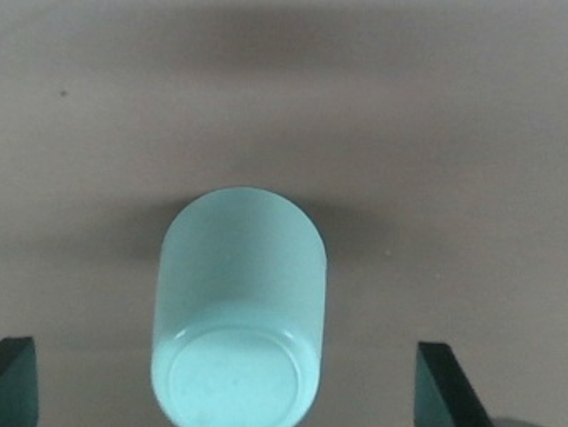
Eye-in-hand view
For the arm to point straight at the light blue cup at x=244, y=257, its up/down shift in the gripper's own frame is 0.2 cm up.
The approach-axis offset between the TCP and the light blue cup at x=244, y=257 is 7.4 cm.
